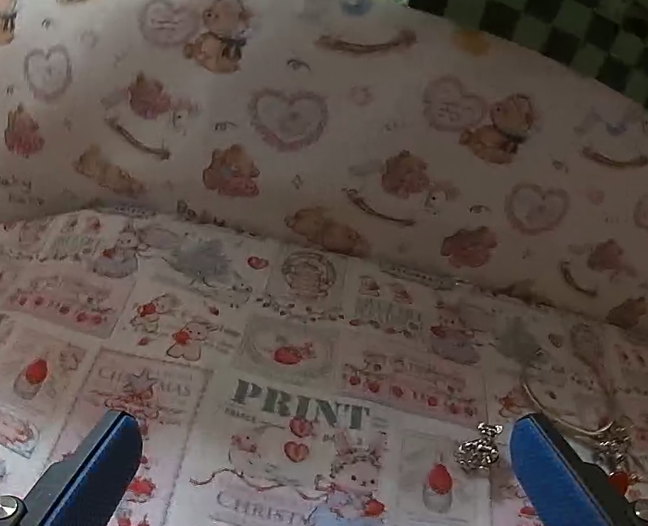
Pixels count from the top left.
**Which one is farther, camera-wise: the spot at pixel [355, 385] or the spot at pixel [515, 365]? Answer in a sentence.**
Of the two, the spot at pixel [355, 385] and the spot at pixel [515, 365], the farther is the spot at pixel [515, 365].

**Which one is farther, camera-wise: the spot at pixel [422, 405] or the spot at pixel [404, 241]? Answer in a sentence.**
Of the two, the spot at pixel [422, 405] and the spot at pixel [404, 241], the farther is the spot at pixel [404, 241].

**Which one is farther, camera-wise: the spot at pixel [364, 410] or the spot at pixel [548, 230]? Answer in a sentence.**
Of the two, the spot at pixel [364, 410] and the spot at pixel [548, 230], the farther is the spot at pixel [548, 230].

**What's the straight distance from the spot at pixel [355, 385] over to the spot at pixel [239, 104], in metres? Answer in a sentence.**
In the real scene, the spot at pixel [355, 385] and the spot at pixel [239, 104] are separated by 0.136m, point to point.

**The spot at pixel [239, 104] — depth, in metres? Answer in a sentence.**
Along the camera's viewing axis, the spot at pixel [239, 104] is 0.191m out.

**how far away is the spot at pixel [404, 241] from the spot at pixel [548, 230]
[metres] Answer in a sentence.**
As the crow flies, the spot at pixel [548, 230] to the spot at pixel [404, 241] is 0.081m.

